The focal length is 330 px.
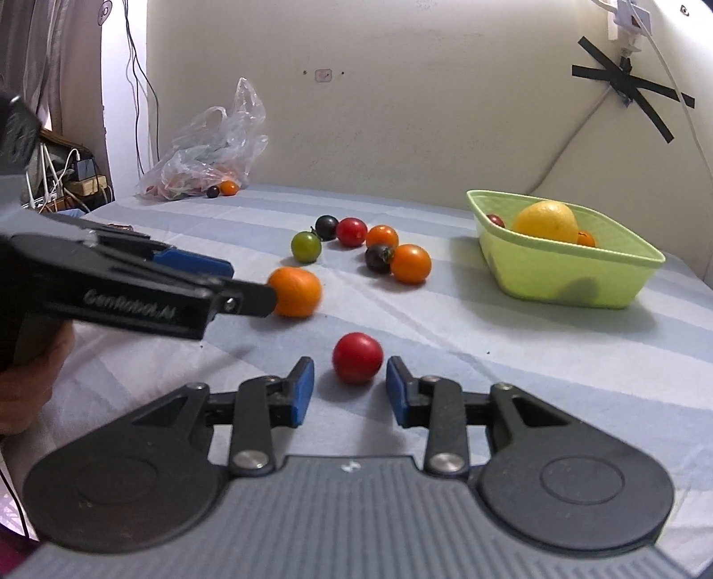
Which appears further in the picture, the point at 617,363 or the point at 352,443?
the point at 617,363

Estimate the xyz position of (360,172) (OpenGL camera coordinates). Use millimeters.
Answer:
(21, 198, -553)

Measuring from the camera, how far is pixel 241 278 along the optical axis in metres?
0.266

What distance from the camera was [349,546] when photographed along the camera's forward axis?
0.119 feet

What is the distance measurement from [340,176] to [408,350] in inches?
18.00

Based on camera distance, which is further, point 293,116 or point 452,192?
point 293,116

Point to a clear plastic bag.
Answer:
(210, 147)

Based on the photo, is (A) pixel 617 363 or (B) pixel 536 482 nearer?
(B) pixel 536 482

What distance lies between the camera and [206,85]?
0.599 meters

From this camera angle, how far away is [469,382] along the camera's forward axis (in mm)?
159

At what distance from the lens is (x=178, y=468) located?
0.160 feet

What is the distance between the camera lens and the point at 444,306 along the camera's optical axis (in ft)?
0.730

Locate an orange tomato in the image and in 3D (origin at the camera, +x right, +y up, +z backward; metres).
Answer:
[230,187], at (-0.213, 0.179, -0.554)

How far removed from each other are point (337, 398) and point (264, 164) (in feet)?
1.922

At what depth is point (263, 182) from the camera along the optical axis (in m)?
0.652

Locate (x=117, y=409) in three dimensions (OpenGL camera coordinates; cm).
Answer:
(-12.5, -6.6, -13.9)

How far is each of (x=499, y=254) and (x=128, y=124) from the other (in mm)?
932

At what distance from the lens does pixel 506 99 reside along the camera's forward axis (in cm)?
39.4

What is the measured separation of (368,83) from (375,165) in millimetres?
142

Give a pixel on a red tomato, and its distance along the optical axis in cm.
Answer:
(358, 357), 14.5 cm
